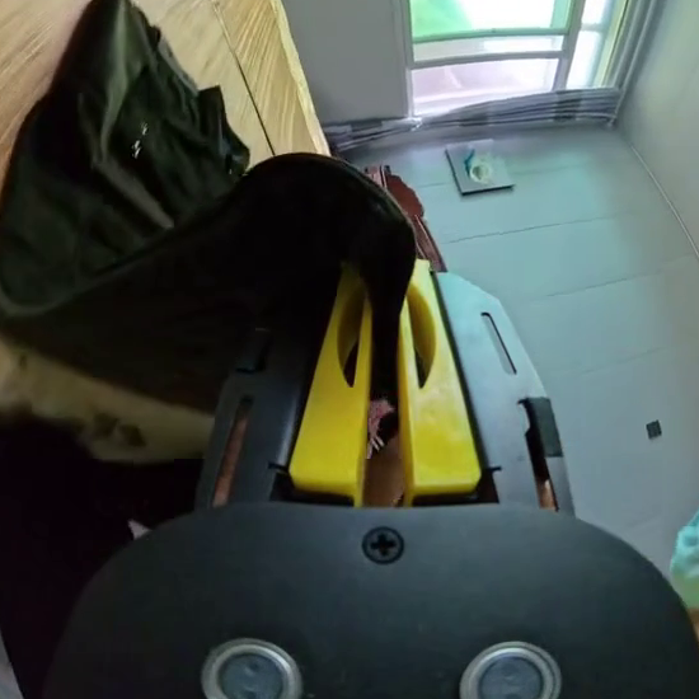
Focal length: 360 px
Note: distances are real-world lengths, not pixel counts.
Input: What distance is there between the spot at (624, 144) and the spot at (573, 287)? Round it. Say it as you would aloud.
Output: One hundred fifty-three centimetres.
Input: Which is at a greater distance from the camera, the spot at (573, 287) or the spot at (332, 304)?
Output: The spot at (573, 287).
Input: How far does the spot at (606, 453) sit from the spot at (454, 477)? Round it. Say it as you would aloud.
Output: Two hundred twenty-three centimetres.
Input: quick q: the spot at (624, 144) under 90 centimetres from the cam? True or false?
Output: False.
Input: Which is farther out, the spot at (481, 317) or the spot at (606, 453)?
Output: The spot at (606, 453).
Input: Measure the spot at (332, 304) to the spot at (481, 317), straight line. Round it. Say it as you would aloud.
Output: Four centimetres.
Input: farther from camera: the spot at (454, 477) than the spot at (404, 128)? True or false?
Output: False.
